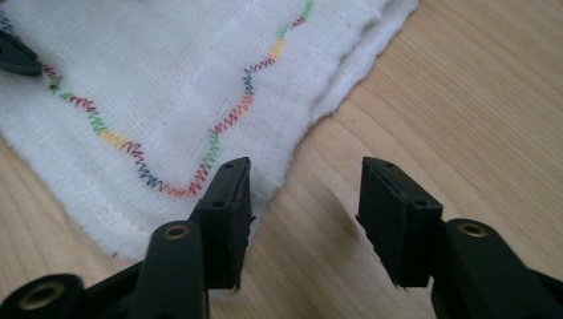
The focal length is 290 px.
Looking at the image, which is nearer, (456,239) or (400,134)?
(456,239)

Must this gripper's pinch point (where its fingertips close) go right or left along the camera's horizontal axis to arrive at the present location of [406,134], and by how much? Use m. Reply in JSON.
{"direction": "right", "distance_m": 0.049}

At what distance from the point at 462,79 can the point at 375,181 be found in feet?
0.353

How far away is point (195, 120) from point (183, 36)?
0.054 meters

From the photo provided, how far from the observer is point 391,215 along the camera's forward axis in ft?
0.244

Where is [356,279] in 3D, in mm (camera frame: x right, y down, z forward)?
(28, 44, 106)

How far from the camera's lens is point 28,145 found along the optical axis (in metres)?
0.110

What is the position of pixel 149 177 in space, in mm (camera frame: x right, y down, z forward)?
(-42, 6, 92)

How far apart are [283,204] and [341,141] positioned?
3.9 cm

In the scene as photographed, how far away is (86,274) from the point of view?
0.319 feet

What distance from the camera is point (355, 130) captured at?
13.1 centimetres

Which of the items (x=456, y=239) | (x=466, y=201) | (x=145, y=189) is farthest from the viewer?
(x=466, y=201)

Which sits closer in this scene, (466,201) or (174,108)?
(174,108)

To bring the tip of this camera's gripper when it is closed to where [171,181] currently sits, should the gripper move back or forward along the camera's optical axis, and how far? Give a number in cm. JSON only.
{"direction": "back", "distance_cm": 1.9}

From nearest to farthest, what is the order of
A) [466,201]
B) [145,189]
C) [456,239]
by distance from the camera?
[456,239] < [145,189] < [466,201]

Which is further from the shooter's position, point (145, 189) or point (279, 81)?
point (279, 81)

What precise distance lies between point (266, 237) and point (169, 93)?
0.065 m

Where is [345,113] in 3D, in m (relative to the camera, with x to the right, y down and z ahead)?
(0.030, -0.021, 0.135)

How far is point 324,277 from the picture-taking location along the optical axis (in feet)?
0.344

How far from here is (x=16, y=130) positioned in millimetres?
112

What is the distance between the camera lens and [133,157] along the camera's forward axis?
0.308 feet

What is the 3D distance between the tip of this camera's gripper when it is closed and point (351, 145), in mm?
30

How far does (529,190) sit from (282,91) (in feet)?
0.389

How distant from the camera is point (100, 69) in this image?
123 millimetres

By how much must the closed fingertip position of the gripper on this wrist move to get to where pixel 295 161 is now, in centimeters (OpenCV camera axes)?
(-0.3, -0.6, 1.0)

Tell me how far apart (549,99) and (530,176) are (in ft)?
0.171

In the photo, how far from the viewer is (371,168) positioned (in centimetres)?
8.7
